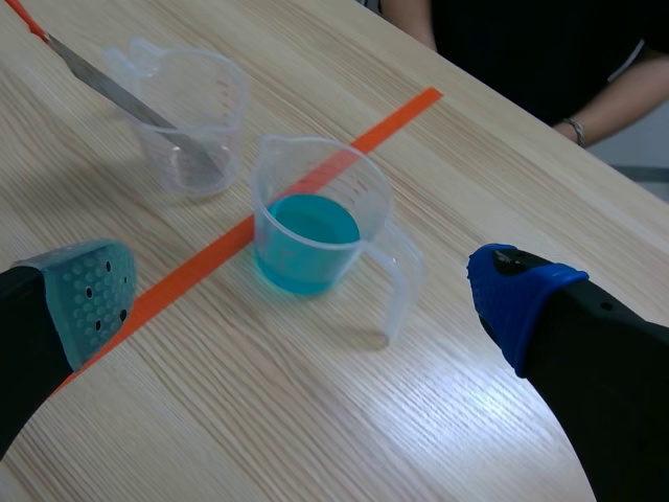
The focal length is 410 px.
Input: Based on this photo, what's the distance between the surface at (136, 169) and the surface at (493, 455) in centimeters? Format: JSON
Output: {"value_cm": 36.6}
Input: Does the camera see the surface at (136, 169) from a shorter distance than the surface at (493, 455)? Format: JSON
Output: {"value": false}
Input: In terms of distance to the camera, which is greater: the surface at (407, 347) or the surface at (604, 358)? Format: JSON
Output: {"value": "surface at (407, 347)"}
Input: Quick one: the surface at (475, 327) nearer the lens than the surface at (610, 417)? Format: JSON
Output: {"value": false}
Input: If I'm looking through this camera, how far away is the surface at (30, 197) in centimeters? Format: JSON
Output: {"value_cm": 32.6}
